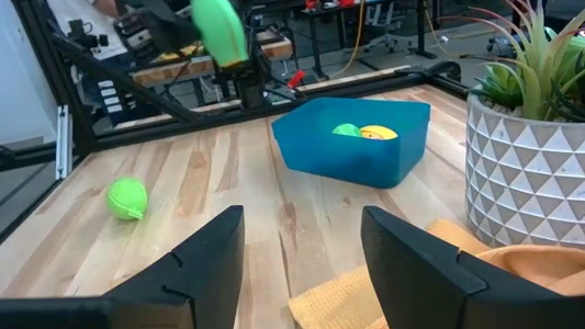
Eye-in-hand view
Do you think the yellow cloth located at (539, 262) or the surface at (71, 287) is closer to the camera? the yellow cloth located at (539, 262)
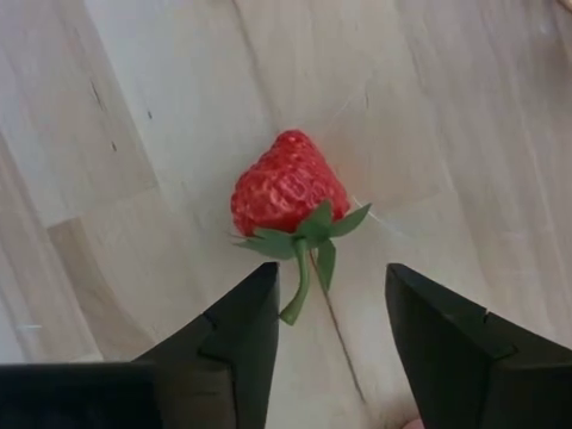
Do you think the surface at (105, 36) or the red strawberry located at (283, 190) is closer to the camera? the red strawberry located at (283, 190)
